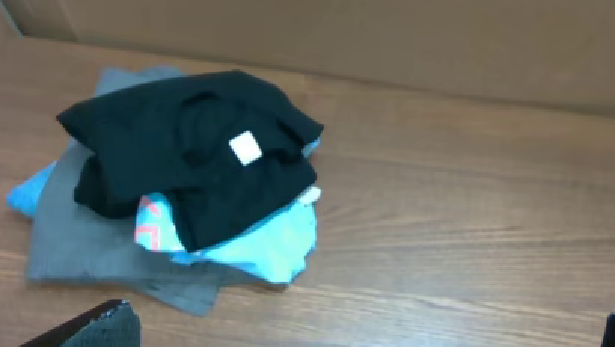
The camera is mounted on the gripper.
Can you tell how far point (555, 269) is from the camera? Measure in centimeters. 65.5
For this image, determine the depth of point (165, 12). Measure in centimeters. 78.4
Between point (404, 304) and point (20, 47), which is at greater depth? point (20, 47)
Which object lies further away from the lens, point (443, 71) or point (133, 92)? point (443, 71)
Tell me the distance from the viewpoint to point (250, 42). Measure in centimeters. 80.6
